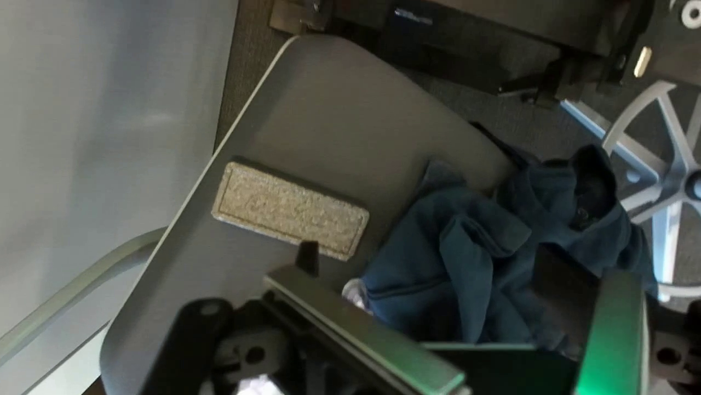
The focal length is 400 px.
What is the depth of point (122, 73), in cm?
58.4
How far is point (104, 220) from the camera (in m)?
0.63
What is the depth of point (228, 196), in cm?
32.9
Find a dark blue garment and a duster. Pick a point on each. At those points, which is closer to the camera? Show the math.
Dark blue garment: at (471, 263), depth ~ 30.3 cm
Duster: at (289, 210), depth ~ 33.5 cm
Compare the depths: 30.3 < 33.5
Answer: dark blue garment
